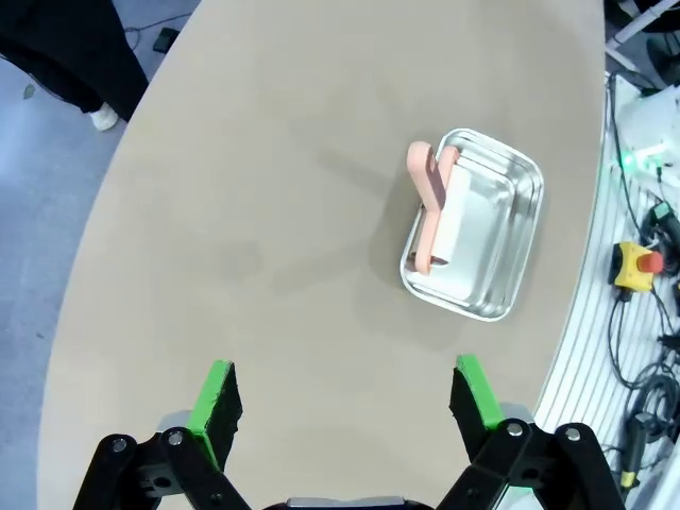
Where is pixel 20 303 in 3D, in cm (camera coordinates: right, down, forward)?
(-131.2, 17.5, 119.5)

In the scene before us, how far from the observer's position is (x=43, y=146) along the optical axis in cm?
123.4

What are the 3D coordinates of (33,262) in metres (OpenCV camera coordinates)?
(-1.233, 0.009, 1.209)

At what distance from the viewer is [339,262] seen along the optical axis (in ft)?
1.352

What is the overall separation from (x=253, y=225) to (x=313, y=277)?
0.086 meters

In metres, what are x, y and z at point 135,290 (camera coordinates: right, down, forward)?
(-0.229, 0.033, 0.392)

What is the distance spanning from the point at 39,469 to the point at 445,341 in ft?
1.900

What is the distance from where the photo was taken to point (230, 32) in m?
0.417

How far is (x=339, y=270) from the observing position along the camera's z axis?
0.412m

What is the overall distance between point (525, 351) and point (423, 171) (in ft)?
0.932

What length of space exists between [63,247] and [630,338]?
1767 millimetres

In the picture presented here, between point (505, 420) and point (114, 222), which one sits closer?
point (505, 420)

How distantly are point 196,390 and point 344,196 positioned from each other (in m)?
0.272

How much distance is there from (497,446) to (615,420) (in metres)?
0.754

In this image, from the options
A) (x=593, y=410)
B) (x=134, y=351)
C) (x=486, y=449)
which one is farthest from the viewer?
(x=593, y=410)

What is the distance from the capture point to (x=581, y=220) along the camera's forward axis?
0.440 m

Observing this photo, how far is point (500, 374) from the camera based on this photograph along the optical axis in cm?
41.9

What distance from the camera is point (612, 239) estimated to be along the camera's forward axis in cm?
60.1

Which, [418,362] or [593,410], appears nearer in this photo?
[418,362]

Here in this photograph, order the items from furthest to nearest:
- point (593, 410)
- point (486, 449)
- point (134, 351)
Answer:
point (593, 410) > point (134, 351) > point (486, 449)

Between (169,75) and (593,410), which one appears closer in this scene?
(169,75)

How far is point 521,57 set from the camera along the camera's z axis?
17.65 inches

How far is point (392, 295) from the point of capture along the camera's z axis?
0.415m
